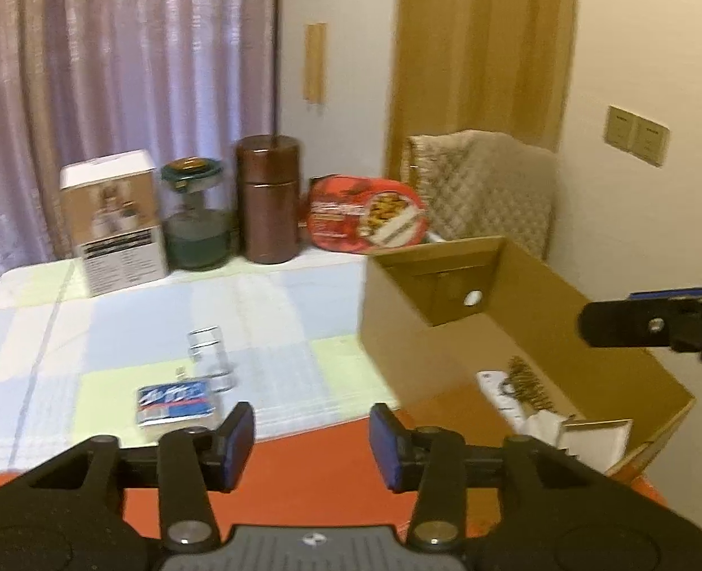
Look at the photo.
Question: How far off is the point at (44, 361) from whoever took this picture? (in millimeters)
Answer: 433

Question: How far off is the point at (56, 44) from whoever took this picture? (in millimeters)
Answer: 944

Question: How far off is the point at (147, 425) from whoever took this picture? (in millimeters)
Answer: 358

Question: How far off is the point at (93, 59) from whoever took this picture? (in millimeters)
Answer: 1055

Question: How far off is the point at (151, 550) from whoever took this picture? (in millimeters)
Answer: 50

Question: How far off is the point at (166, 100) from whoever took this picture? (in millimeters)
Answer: 1236

